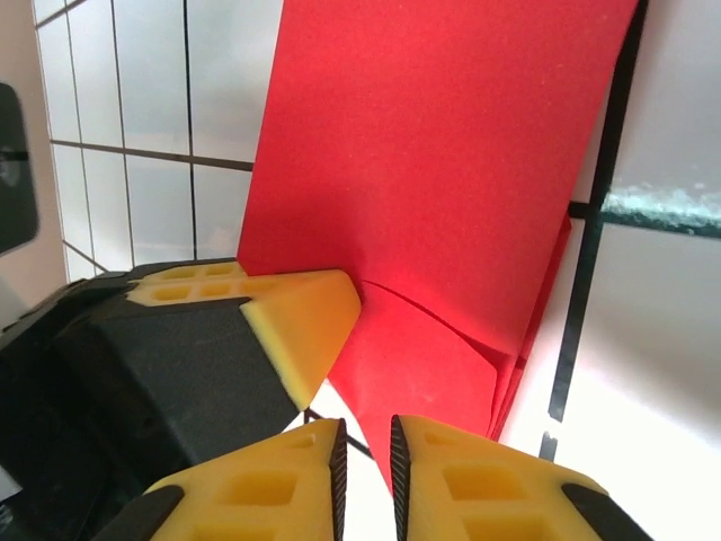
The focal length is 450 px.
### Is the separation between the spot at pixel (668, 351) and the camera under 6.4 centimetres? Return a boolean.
false

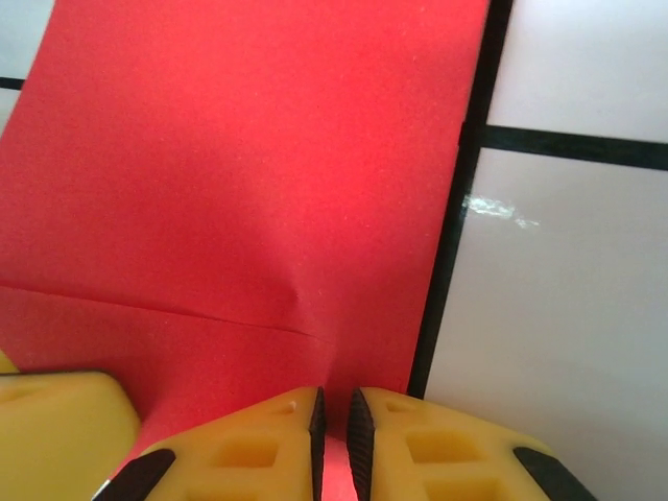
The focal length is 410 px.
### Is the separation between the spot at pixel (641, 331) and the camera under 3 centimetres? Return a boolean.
false

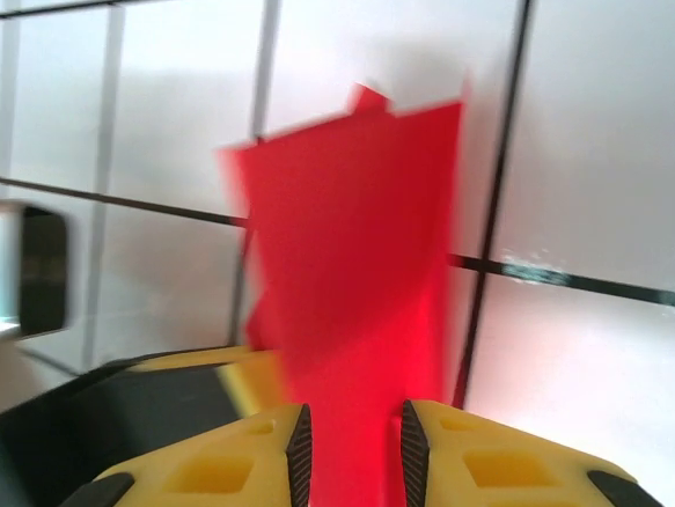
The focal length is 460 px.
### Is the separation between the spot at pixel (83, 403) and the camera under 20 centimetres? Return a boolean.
true

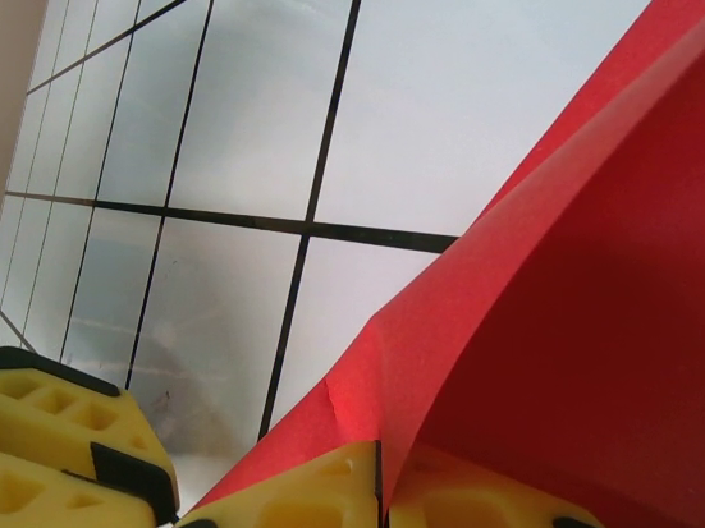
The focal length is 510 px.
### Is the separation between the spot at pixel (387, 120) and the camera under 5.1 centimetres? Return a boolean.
false

